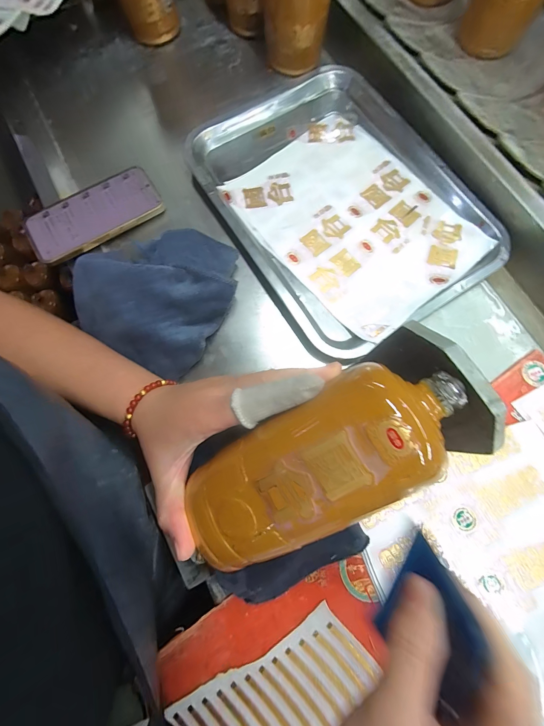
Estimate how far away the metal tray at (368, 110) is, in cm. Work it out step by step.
Opposite edges: (271, 95), (423, 318)
Physical span parallel to the image plane ≈ 32.7 cm
Apparent span = √((423 - 271)² + (318 - 95)²) = 270 px
Focal length ≈ 290 px
Distance = focal length · physical span / apparent span = 290 · 32.7 / 270 = 35.1 cm
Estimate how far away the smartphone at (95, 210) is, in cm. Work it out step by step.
Opposite edges: (33, 246), (154, 186)
Physical span parallel to the image plane ≈ 16.5 cm
Apparent span = √((154 - 33)² + (246 - 186)²) = 135 px
Distance = focal length · physical span / apparent span = 290 · 16.5 / 135 = 35.4 cm
